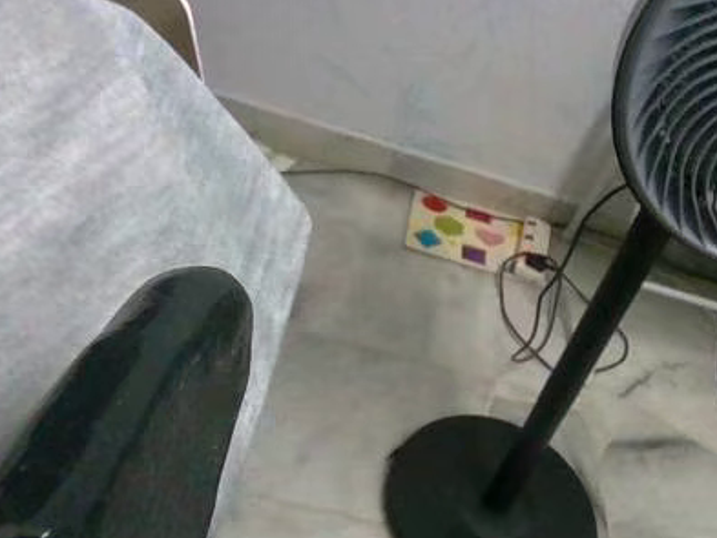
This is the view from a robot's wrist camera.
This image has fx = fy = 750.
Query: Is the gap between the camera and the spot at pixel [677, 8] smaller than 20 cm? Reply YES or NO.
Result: NO.
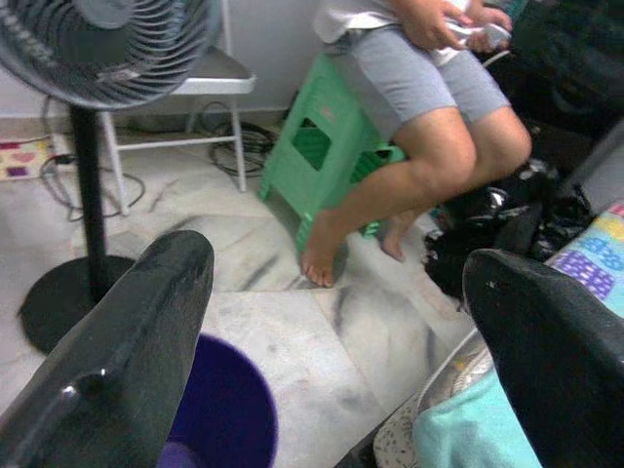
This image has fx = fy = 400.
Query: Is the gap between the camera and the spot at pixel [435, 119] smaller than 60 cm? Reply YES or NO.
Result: NO.
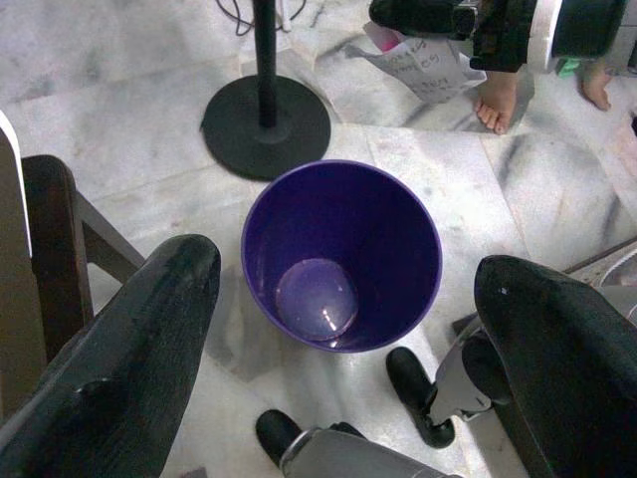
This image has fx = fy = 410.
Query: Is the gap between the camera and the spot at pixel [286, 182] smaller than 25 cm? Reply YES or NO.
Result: NO.
